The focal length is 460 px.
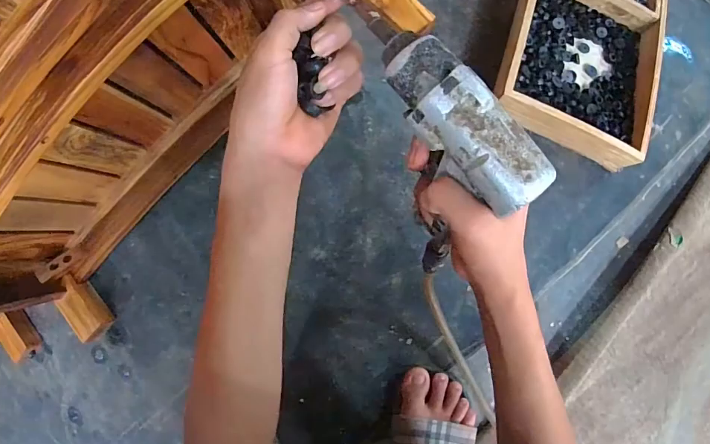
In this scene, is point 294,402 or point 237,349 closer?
point 237,349

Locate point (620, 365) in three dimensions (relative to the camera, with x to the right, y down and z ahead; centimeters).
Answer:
(37.2, 18.8, 53.5)

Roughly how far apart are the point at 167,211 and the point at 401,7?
397 mm

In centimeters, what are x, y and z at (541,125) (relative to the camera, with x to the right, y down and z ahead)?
(22.7, -12.3, 51.8)

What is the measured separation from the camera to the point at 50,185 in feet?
1.436

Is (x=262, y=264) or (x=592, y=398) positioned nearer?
(x=262, y=264)

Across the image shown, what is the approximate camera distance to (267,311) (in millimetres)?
315

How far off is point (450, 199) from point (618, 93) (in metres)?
0.405

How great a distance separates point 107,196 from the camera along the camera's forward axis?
52.5cm

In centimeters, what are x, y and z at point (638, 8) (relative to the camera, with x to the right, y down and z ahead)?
(37.8, -30.2, 48.4)

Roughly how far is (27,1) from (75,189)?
0.297 metres

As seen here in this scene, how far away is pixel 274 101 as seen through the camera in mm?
277

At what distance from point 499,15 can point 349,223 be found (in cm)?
36.2

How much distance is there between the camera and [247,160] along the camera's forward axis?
289mm

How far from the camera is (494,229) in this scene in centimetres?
28.9

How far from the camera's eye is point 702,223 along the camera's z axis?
1.705 ft

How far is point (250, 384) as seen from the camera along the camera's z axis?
0.309 meters

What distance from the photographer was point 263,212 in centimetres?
30.1

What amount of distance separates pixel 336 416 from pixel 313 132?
1.310 ft

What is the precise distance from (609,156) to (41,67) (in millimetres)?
596
